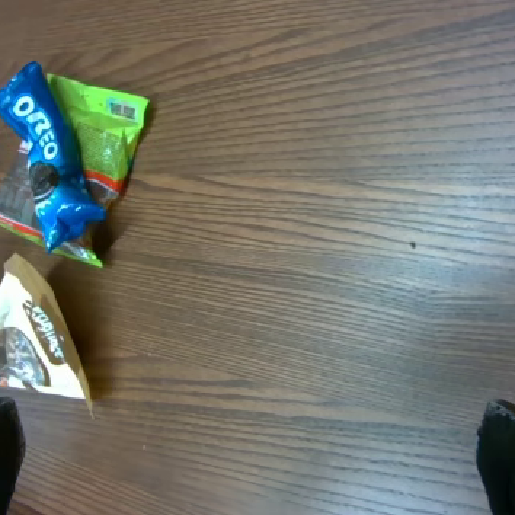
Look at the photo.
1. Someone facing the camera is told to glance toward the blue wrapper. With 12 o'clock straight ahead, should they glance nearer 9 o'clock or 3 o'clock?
3 o'clock
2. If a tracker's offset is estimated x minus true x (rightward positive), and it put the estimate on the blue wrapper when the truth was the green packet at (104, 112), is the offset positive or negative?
negative
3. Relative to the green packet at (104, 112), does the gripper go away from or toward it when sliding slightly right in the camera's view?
away from
